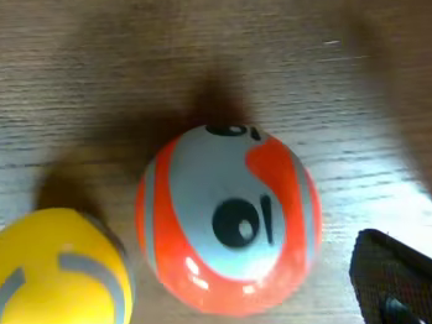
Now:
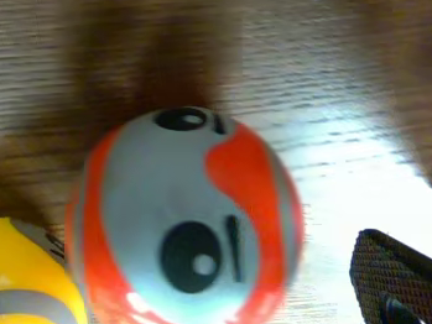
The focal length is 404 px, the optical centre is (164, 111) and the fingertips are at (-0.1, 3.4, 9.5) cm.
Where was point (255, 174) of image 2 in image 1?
[282, 168]
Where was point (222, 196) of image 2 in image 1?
[258, 182]
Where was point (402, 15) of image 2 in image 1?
[401, 57]
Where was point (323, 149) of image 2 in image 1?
[339, 164]
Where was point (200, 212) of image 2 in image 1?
[243, 192]
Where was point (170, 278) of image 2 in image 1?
[220, 239]
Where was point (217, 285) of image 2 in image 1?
[254, 246]
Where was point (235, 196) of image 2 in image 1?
[268, 182]
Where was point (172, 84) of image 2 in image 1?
[216, 107]
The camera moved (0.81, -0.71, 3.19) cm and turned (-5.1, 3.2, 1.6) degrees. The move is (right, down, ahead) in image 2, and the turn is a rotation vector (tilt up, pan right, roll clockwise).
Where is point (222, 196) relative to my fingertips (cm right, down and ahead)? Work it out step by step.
Match in image 1: (258, 182)
Lens distortion: small
With the camera's turn undone = (258, 182) rotated by (5.1, -3.2, -1.6) degrees = (235, 143)
Shift in y = 143 − 196 = -53 px
Pixels from centre = 143 − 111 = 32 px
Depth = (focal length × move down − pixels from centre × move ahead) ÷ shift = (404 × (-0.71) − 32 × 3.19) ÷ (-53) = (-286.84 − 102.08) ÷ (-53) = -388.92 ÷ (-53) = 7.3 cm
Right of the camera = (x − centre x) × depth ÷ focal length = (222 − 164) × 7.3 ÷ 404 = 1.0 cm
Down from the camera = (y − centre y) × depth ÷ focal length = (196 − 111) × 7.3 ÷ 404 = 1.5 cm
From the fingertips = (right, down, depth) − fingertips = (1.0, 1.5, 7.3) − (-0.1, 3.4, 9.5) = (1.1, -1.9, -2.2) cm
Would closing now pinch that exact spot? no
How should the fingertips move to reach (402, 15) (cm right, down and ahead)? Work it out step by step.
Match in image 1: (401, 57)
Lens distortion: small
With the camera's turn undone = (401, 57) rotated by (5.1, -3.2, -1.6) degrees = (373, 16)
Shift in x = 373 − 402 = -29 px
Pixels from centre = 373 − 164 = 209 px
Depth = (focal length × move right − pixels from centre × move ahead) ÷ shift = (404 × 0.81 − 209 × 3.19) ÷ (-29) = (327.24 − 666.71) ÷ (-29) = -339.47 ÷ (-29) = 11.7 cm
Right of the camera = (x − centre x) × depth ÷ focal length = (402 − 164) × 11.7 ÷ 404 = 6.9 cm
Down from the camera = (y − centre y) × depth ÷ focal length = (15 − 111) × 11.7 ÷ 404 = -2.8 cm
From the fingertips = (right, down, depth) − fingertips = (6.9, -2.8, 11.7) − (-0.1, 3.4, 9.5) = (7.0, -6.2, 2.2) cm
Would closing now pinch that exact spot? no
